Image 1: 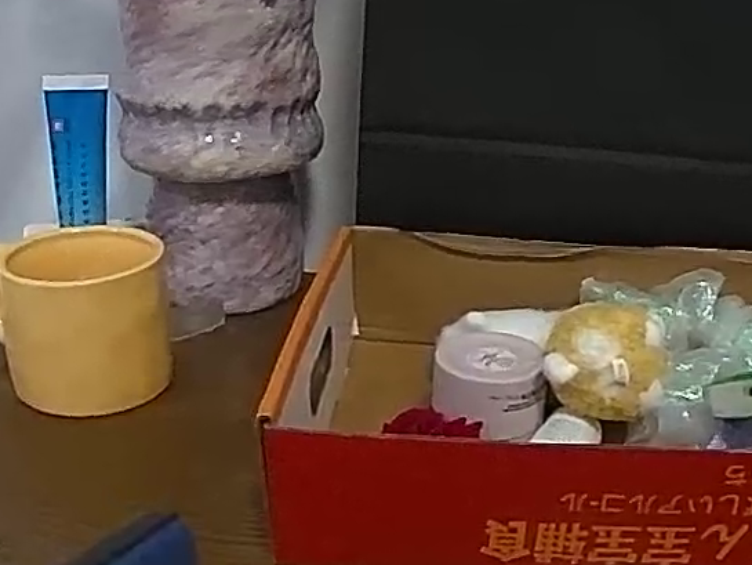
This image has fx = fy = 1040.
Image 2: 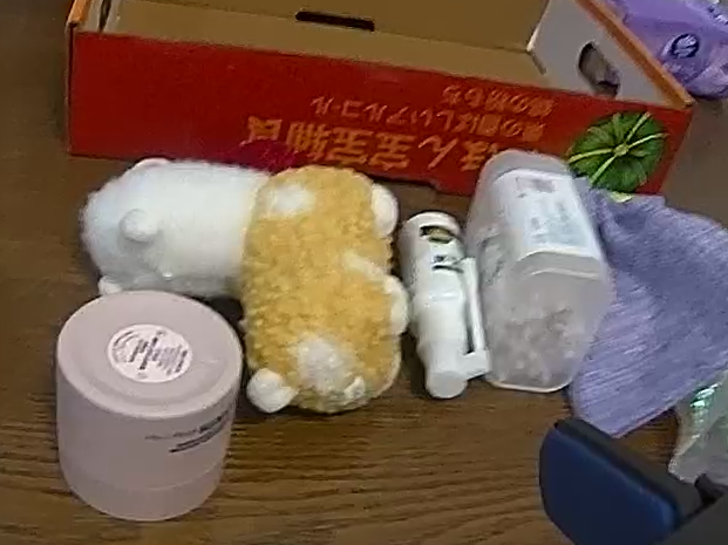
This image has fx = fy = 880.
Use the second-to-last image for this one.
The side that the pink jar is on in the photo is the right.
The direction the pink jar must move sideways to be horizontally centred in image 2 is right.
